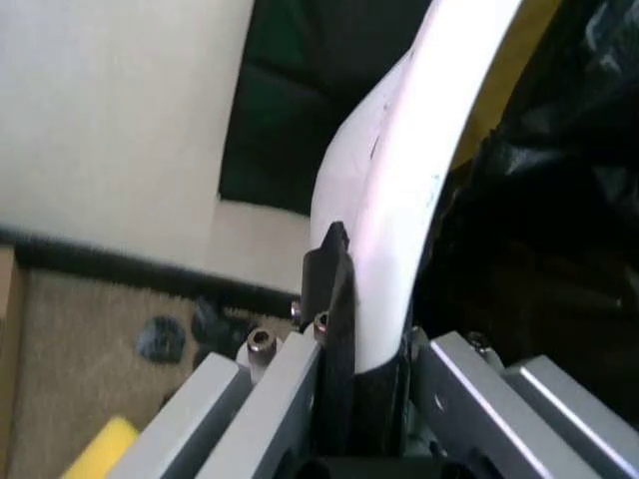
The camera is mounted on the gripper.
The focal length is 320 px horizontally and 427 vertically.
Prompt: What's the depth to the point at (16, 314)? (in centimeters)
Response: 37.3 cm.

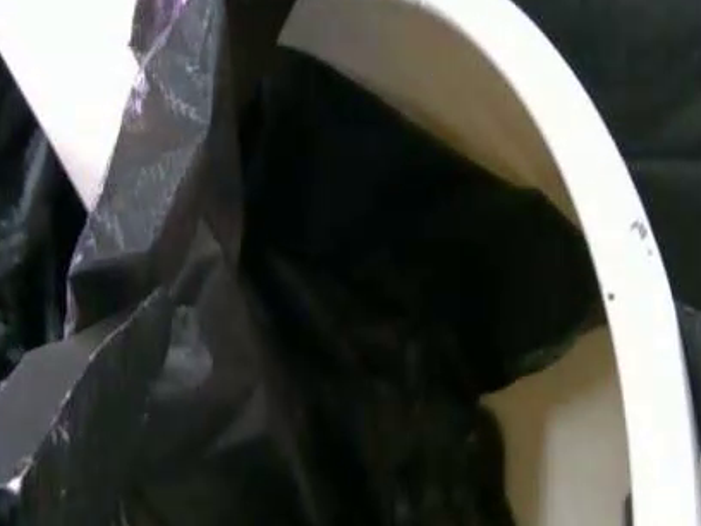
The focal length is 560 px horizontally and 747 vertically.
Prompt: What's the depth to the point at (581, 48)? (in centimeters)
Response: 36.9 cm.

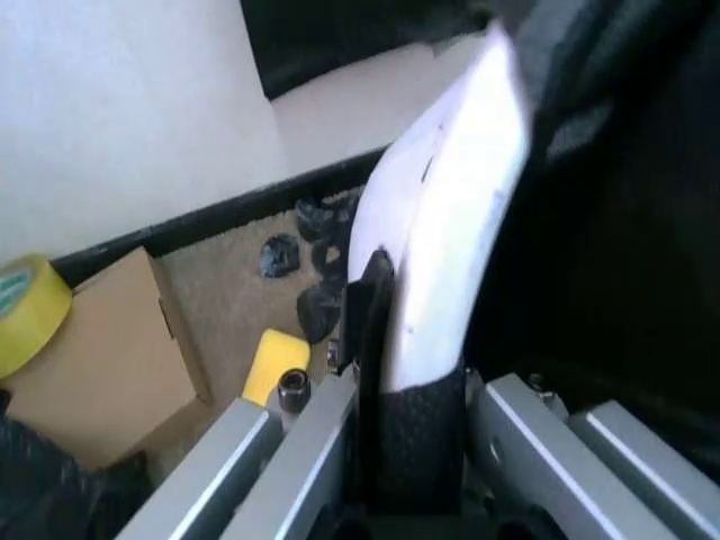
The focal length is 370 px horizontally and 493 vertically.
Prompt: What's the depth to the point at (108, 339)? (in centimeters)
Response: 45.2 cm.

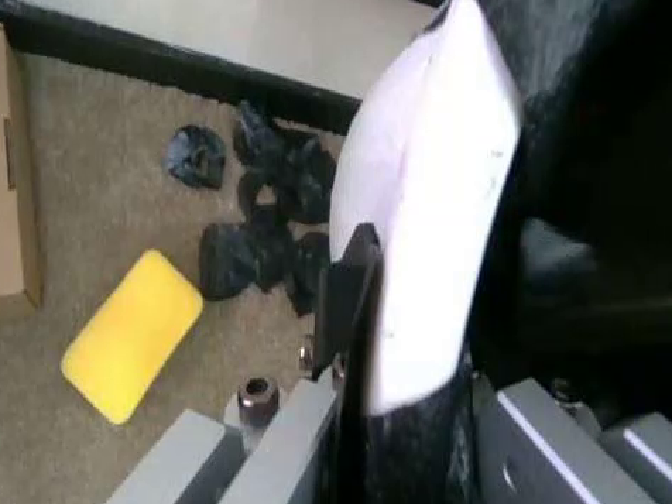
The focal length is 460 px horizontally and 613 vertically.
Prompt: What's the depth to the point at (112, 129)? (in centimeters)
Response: 46.5 cm.

